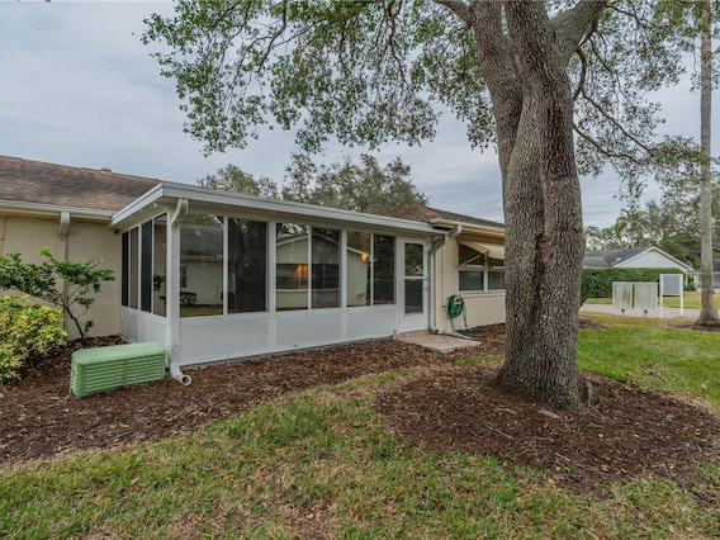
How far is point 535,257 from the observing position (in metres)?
3.83

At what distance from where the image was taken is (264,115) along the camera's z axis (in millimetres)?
7430

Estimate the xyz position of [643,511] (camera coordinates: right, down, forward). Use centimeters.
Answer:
(189, 161, 230)

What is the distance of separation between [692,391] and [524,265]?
10.7ft

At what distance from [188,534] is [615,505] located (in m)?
2.78

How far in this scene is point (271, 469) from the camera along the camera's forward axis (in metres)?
2.88

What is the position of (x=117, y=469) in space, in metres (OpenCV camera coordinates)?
(-1.88, 1.56, 2.88)

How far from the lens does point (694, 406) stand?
4.08m

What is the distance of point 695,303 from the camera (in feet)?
58.4

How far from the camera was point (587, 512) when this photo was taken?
2291 mm

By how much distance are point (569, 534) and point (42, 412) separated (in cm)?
511

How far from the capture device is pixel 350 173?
20150 mm

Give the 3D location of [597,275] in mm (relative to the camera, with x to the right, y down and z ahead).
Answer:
(15619, 368, 22758)

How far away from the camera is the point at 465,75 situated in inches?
307

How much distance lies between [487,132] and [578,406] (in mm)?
6724

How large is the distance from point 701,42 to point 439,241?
7856 mm

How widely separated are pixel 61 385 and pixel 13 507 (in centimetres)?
294

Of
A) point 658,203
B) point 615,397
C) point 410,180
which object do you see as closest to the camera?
point 615,397

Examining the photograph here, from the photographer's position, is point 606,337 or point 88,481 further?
point 606,337

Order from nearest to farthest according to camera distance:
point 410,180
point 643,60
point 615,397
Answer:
point 615,397, point 643,60, point 410,180

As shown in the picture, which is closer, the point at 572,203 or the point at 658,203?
the point at 572,203

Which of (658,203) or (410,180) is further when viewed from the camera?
(658,203)

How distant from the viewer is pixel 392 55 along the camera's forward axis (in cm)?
782
